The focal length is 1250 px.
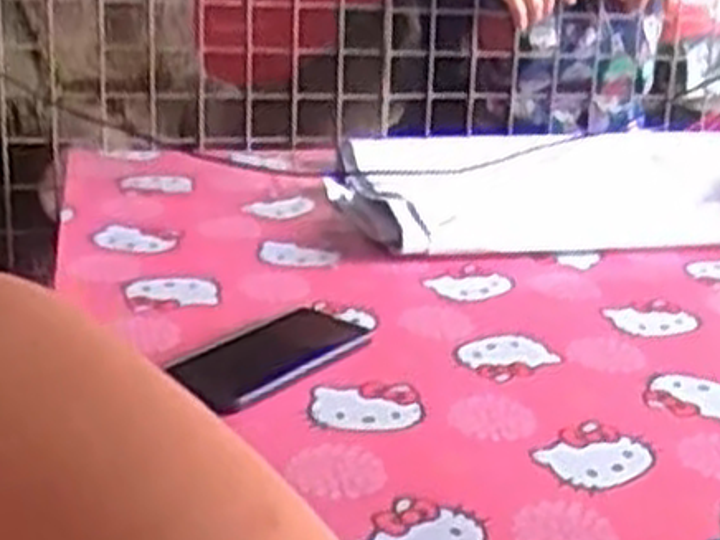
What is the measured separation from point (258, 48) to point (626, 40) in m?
0.492

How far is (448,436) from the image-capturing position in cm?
84.5

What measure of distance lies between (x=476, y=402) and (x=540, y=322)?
0.158 m

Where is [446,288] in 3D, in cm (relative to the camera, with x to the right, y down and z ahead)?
(7.7, 1.6, 110.1)

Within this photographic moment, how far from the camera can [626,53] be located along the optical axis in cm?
163.1

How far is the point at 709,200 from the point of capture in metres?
1.325

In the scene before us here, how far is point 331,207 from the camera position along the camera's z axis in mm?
1308

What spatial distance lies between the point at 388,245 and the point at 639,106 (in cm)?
66.3

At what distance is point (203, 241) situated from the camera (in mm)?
1217

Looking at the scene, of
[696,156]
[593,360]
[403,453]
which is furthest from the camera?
[696,156]

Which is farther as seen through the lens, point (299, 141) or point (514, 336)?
point (299, 141)

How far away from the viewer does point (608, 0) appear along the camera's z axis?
155.4cm

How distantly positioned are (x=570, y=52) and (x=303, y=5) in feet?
1.182

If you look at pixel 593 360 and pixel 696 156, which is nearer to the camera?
pixel 593 360

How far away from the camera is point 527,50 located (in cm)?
158.2

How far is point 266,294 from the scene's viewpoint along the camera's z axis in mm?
1084

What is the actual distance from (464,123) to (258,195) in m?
0.376

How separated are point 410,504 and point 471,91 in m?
0.912

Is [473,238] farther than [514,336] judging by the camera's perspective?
Yes

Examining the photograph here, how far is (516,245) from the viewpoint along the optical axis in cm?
118.6

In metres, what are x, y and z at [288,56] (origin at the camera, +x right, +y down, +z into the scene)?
(-0.085, -0.255, 1.508)

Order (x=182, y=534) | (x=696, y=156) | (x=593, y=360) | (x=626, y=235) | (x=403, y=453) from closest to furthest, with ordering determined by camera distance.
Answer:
1. (x=182, y=534)
2. (x=403, y=453)
3. (x=593, y=360)
4. (x=626, y=235)
5. (x=696, y=156)

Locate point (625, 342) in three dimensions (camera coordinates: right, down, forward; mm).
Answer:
(214, 59, 996)
